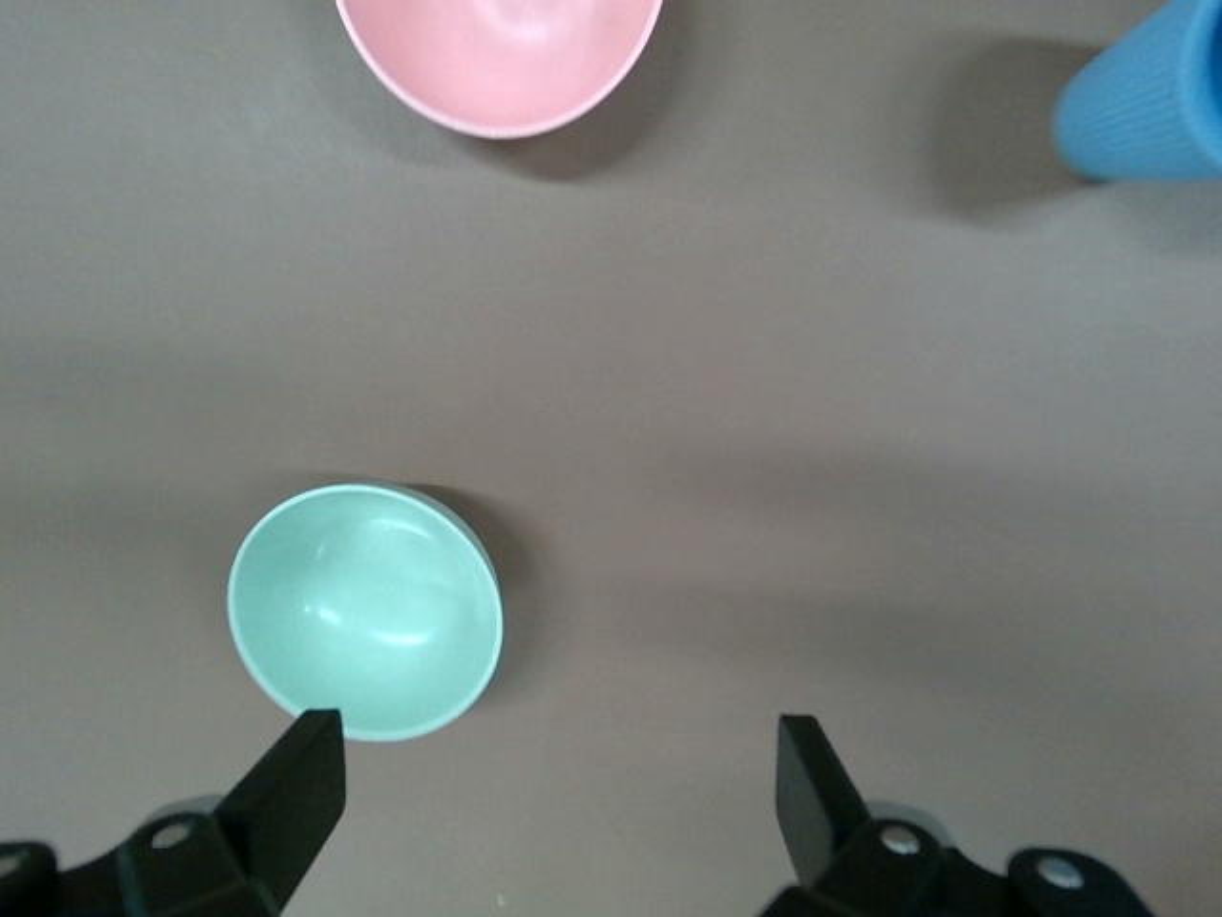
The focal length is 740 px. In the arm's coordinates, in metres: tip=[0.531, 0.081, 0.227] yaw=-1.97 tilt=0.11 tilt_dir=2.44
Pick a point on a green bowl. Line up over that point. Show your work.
Green bowl: pixel (363, 587)
Going straight down, the gripper lands at: (605, 478)
Gap right in the picture ≈ -0.134 m
Gap up in the picture ≈ -0.061 m
Picture right, in the arm's axes = (cos(yaw), sin(yaw)) = (cos(-1.97), sin(-1.97)) = (-0.389, -0.921)
Picture up, in the arm's axes = (-sin(yaw), cos(yaw)) = (0.921, -0.389)
Move = gap right × picture right + gap up × picture up = -0.134 × (-0.389, -0.921) + (-0.061) × (0.921, -0.389) = (-0.004, 0.147) m
New position = tip + move = (0.531, 0.081) + (-0.004, 0.147) = (0.527, 0.228) m
Length of the move = √((-0.004)² + 0.147²) = 0.147 m
Lined up to begin with (within 0.02 m)? 0.147 ≥ 0.02, so no
